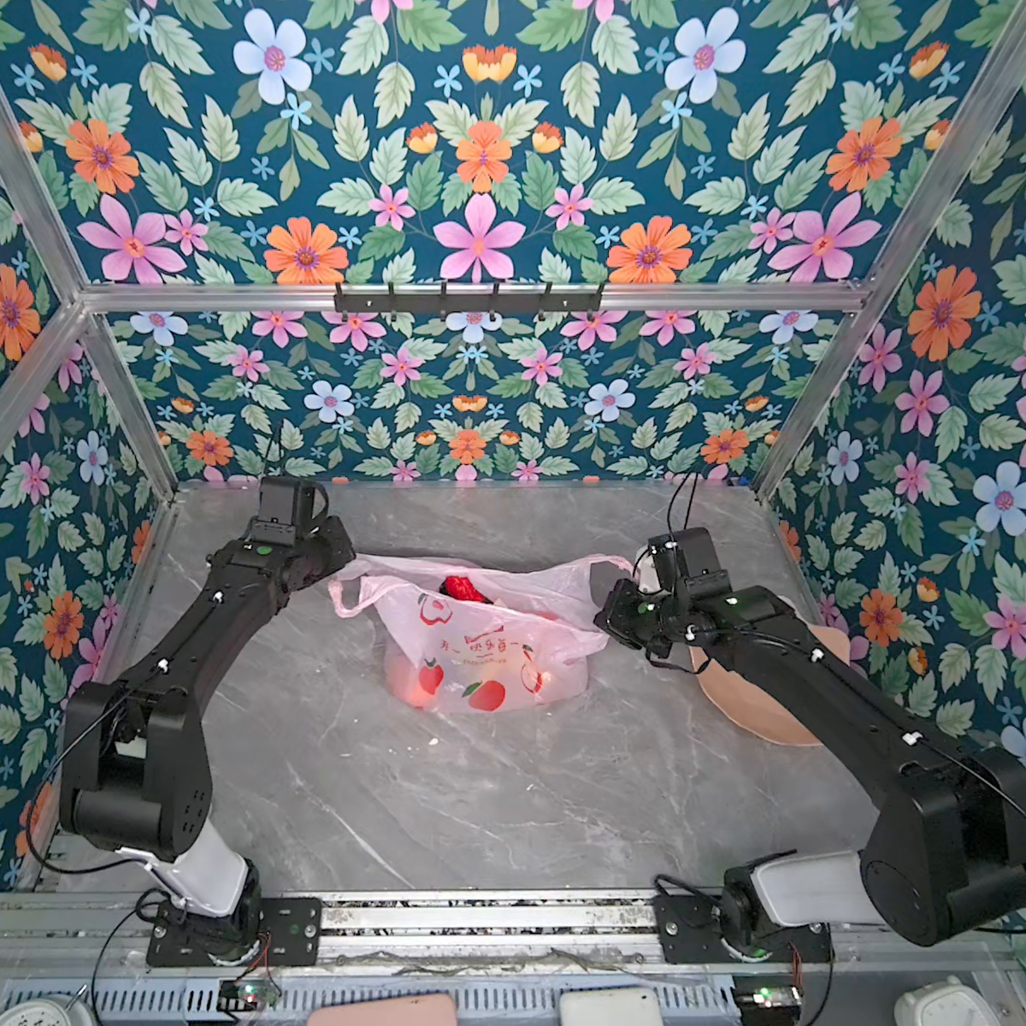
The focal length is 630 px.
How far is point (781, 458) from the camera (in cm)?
119.2
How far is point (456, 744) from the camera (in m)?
0.911
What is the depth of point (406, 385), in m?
1.101
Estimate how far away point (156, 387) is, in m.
1.093
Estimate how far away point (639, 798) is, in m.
0.861
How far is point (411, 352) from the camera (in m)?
1.046
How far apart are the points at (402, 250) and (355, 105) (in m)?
0.189
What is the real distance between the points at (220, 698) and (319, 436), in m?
0.504
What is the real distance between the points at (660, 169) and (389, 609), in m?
0.681
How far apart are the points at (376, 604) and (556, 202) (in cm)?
60.0
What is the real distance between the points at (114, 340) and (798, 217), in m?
1.050
